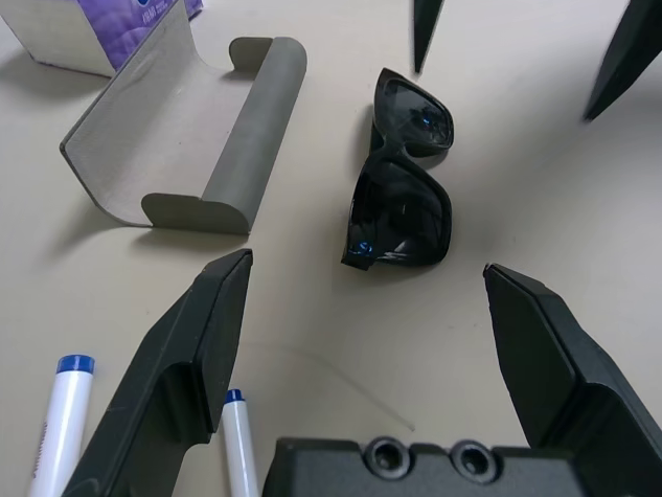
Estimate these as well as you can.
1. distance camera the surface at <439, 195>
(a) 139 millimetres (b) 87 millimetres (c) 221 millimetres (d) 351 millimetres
(c) 221 millimetres
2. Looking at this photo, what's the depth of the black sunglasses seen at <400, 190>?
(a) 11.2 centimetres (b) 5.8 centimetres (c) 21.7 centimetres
(c) 21.7 centimetres
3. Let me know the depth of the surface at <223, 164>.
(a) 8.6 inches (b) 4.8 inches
(a) 8.6 inches
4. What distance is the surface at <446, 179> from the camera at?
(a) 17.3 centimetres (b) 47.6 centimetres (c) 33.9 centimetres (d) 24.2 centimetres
(d) 24.2 centimetres
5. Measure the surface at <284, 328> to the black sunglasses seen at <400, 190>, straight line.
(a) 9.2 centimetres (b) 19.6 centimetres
(a) 9.2 centimetres
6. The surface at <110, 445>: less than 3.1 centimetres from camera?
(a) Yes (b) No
(b) No
